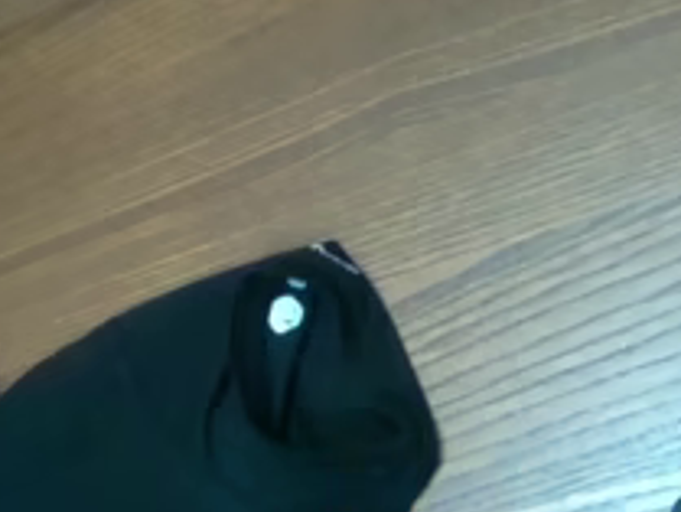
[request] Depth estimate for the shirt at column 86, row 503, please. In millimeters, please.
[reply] 552 millimeters.
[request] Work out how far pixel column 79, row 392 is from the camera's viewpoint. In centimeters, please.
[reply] 57.2 centimeters.
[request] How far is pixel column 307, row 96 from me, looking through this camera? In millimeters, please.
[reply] 587 millimeters.
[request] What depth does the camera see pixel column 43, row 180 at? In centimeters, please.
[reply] 63.7 centimeters.
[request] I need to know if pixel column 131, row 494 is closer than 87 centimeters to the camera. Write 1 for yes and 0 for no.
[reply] 1
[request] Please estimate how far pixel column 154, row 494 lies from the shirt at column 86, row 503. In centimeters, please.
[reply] 4.0 centimeters.
